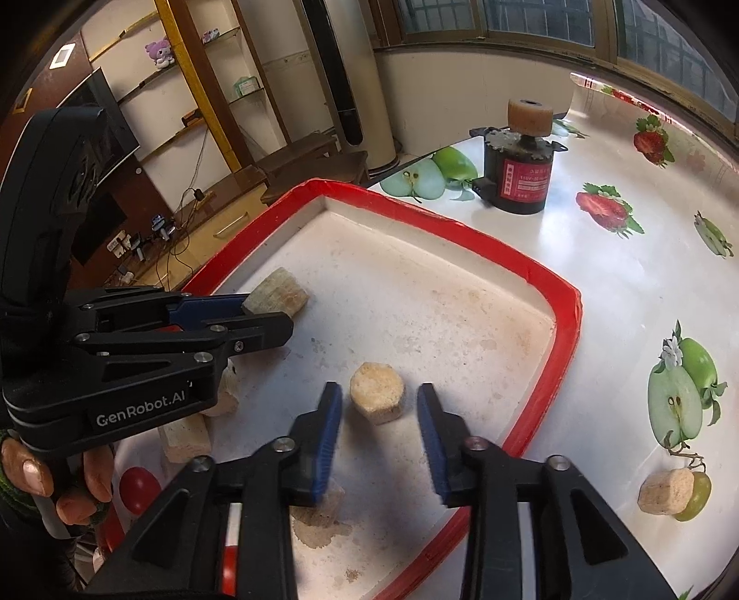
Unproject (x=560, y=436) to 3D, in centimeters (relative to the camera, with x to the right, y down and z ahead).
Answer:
(9.0, 5.8, 10.9)

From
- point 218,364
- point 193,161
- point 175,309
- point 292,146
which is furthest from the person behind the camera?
point 193,161

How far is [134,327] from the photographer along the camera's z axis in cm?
11.1

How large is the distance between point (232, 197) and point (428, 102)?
1.288 meters

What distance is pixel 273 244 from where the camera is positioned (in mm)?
202

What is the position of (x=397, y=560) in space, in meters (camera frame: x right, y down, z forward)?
(0.009, 0.108, 0.093)

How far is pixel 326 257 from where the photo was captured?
188 millimetres

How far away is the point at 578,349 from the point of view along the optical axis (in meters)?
0.131

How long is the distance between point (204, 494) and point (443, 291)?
0.148 m

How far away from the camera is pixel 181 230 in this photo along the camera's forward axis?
129.3cm

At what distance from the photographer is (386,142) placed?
164.2cm

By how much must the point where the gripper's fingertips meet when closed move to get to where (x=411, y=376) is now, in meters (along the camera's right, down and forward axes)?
(0.016, -0.008, 0.008)

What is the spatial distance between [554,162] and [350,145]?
1.672 metres

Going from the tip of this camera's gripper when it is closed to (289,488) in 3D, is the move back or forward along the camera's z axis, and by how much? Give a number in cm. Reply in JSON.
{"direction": "back", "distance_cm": 6.4}

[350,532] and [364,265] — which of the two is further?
[364,265]

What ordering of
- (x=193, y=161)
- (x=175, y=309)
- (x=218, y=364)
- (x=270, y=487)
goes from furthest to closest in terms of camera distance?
(x=193, y=161), (x=175, y=309), (x=218, y=364), (x=270, y=487)

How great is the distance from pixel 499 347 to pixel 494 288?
0.037 meters

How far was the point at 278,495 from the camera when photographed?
0.191ft

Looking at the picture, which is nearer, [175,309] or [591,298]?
[175,309]

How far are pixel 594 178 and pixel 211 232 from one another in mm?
1669

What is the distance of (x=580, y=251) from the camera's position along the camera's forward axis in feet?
0.549

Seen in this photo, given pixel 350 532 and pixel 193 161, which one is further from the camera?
pixel 193 161

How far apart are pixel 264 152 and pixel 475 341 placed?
204.8 centimetres

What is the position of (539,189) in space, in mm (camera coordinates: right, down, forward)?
(127, -100, 179)

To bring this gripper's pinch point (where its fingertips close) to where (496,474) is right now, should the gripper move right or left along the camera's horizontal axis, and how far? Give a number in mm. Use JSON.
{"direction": "right", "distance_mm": 32}

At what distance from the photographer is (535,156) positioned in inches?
6.17

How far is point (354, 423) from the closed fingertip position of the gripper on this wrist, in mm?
19
